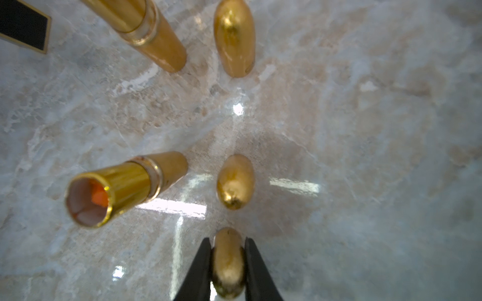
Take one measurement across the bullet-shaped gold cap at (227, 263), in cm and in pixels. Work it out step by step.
Physical size ≈ 1.3 cm
Endpoints: (212, 263), (244, 263)
Size in the image = 244 − 212 = 32 px
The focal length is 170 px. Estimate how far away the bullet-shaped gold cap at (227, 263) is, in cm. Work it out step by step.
Depth = focal length × physical size ÷ size in the image = 170 × 1.3 ÷ 32 = 6.9 cm
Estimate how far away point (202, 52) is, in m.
0.101
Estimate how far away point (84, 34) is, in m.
0.109
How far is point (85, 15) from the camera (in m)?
0.108
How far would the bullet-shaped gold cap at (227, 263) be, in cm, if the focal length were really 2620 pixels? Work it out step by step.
Depth = focal length × physical size ÷ size in the image = 2620 × 1.3 ÷ 32 = 106.4 cm
